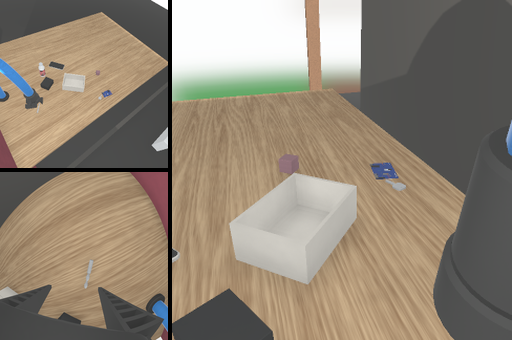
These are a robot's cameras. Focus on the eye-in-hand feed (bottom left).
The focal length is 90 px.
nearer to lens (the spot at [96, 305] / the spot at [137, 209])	The spot at [137, 209].
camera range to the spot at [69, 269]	9 inches.
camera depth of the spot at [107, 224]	8 inches.
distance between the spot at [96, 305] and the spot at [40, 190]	16 inches.
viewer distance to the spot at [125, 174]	6 inches.
